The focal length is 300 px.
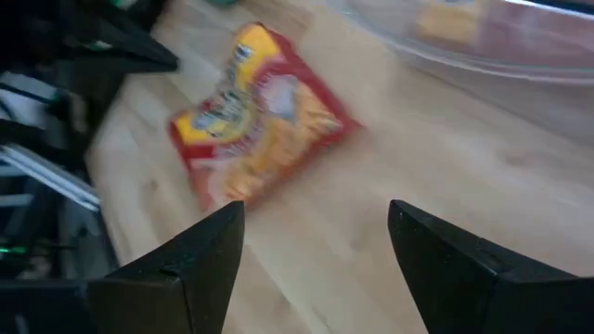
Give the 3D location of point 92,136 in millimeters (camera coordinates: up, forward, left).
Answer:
(43, 458, 309)

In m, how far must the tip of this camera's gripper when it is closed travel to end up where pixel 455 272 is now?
0.046

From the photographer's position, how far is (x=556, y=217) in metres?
0.130

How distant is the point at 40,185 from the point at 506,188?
616 millimetres

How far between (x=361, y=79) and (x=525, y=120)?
0.314ft

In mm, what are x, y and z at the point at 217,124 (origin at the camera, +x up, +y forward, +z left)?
(32, 239, 62)

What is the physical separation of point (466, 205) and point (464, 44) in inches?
3.09

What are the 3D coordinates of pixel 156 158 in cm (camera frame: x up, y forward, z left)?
(0.8, 33.6, 15.4)

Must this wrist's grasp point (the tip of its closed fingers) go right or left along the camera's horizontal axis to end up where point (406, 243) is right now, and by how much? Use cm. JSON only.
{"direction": "right", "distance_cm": 2.4}

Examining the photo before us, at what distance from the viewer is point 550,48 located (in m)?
0.121

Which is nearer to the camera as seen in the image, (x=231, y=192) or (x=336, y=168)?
(x=336, y=168)

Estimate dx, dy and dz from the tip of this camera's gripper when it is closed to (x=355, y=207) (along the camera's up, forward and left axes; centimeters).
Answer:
(-0.7, 7.6, -2.5)

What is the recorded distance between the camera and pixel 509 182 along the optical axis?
0.143m

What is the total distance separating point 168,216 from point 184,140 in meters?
0.087

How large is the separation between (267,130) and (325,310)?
119 mm

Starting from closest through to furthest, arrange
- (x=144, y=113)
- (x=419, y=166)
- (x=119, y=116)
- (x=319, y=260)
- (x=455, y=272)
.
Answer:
(x=455, y=272) → (x=419, y=166) → (x=319, y=260) → (x=144, y=113) → (x=119, y=116)

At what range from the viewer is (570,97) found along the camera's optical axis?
5.27 inches

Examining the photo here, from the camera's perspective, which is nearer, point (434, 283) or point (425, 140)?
point (434, 283)

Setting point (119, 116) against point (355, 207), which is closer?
point (355, 207)

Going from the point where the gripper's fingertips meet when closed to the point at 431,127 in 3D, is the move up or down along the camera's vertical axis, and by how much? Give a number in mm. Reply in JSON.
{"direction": "up", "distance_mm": 40}

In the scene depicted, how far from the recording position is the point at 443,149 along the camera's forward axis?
0.535 feet

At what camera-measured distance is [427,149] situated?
168mm

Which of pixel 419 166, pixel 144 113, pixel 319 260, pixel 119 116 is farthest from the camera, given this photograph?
pixel 119 116

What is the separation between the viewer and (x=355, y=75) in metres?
0.207

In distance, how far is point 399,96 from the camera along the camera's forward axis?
0.606 ft

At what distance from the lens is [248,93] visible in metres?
0.219

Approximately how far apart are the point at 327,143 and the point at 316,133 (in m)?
0.011
